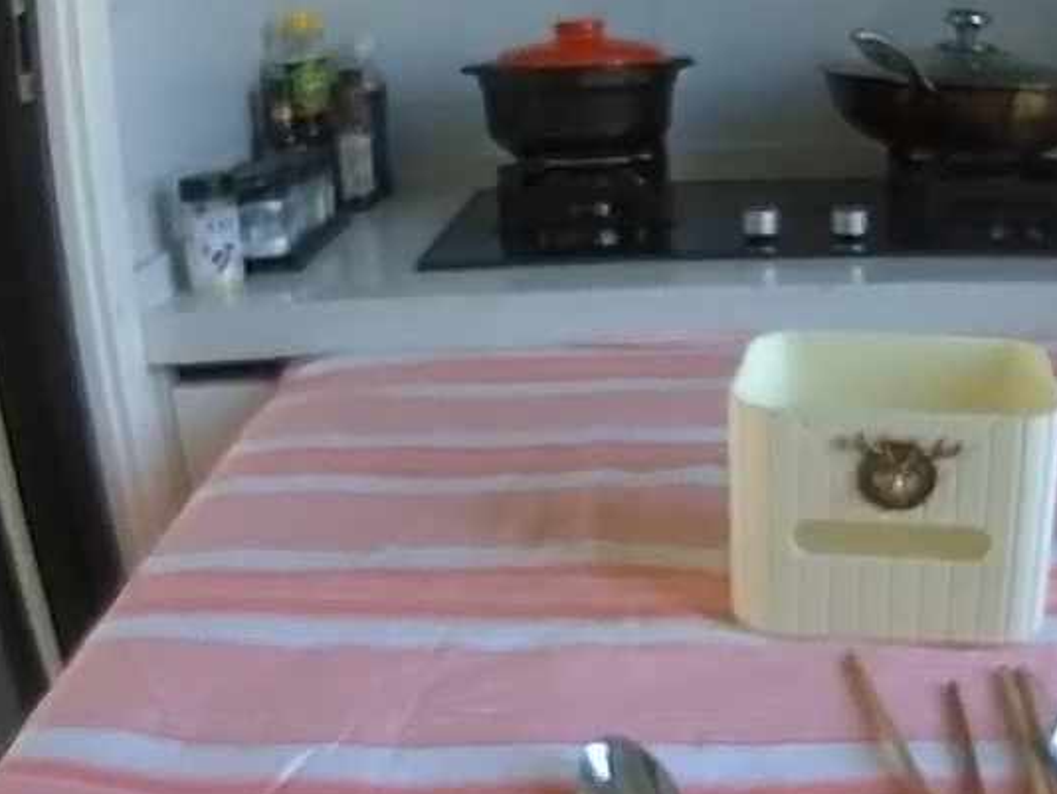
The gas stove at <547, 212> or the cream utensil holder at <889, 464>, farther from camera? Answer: The gas stove
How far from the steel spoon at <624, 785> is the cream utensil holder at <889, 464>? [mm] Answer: 198 mm
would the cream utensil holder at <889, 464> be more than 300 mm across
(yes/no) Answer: No
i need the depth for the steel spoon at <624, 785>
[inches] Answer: 18.5 in
